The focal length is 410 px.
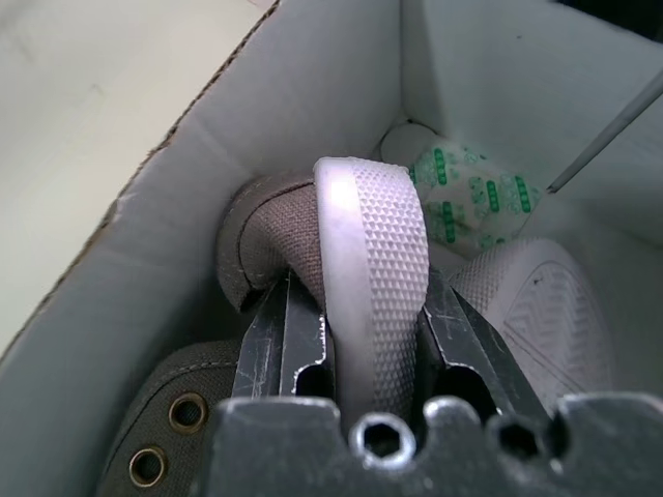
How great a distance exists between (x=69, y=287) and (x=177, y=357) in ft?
0.090

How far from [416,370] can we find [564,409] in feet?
0.069

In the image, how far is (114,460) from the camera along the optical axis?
83 mm

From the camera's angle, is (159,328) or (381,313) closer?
(381,313)

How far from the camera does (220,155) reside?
86 millimetres

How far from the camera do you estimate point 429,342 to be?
6.2cm

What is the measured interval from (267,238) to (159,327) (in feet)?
0.133

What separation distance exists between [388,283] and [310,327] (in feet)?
0.048

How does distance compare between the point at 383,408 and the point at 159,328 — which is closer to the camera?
the point at 383,408

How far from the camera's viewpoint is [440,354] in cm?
6.0

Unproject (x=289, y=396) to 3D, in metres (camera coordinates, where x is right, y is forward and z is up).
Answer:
(-0.005, 0.055, -0.020)

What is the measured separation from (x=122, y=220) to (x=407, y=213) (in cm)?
5.0

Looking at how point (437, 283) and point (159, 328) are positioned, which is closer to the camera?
point (437, 283)

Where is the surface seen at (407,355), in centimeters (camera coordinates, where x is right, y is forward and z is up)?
(1.3, 6.7, -1.8)

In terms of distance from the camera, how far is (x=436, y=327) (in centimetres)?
6.4

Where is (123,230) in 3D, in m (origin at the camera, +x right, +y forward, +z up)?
(-0.037, 0.074, 0.003)

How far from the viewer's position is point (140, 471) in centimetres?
8.2

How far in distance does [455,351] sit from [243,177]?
6.1 centimetres

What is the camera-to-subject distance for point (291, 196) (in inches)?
3.08

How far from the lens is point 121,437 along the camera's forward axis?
84 mm

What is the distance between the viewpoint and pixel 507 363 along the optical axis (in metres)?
0.061
